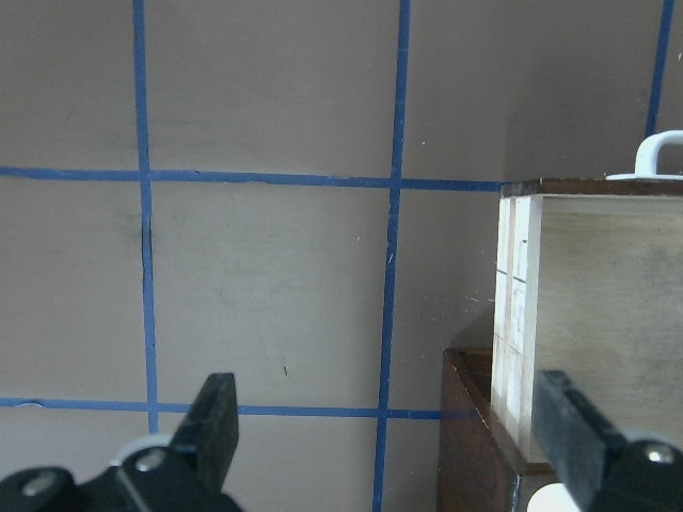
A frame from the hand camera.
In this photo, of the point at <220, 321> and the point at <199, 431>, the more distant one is the point at <220, 321>.
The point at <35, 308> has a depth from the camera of 495 mm.
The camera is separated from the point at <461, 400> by 433 mm.
